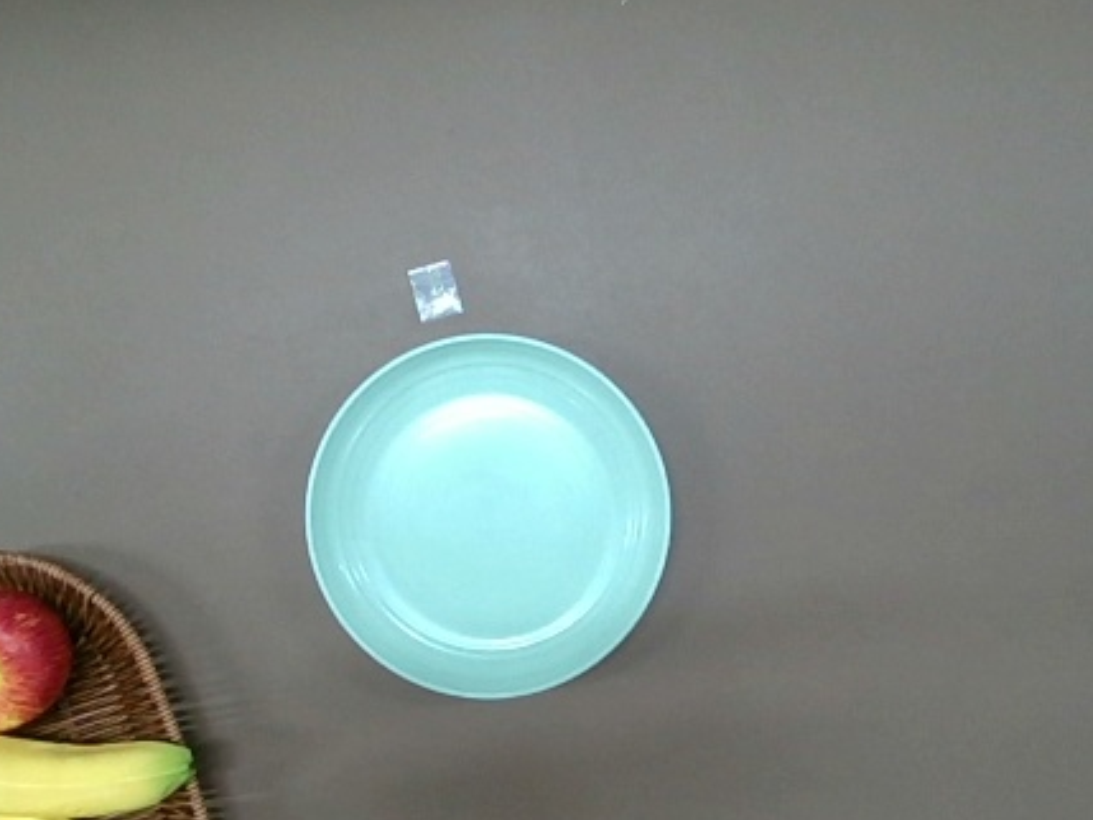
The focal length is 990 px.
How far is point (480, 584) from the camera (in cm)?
55.0
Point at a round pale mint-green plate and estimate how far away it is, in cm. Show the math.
Location: (487, 508)
Opposite edges: (487, 334), (487, 696)
Span in the image = 696 - 334 = 362 px
Real span ≈ 19.6 cm
Depth = focal length × real span / span in the image = 990 × 19.6 / 362 = 53.6 cm
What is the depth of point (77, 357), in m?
0.556
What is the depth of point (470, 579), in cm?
55.0
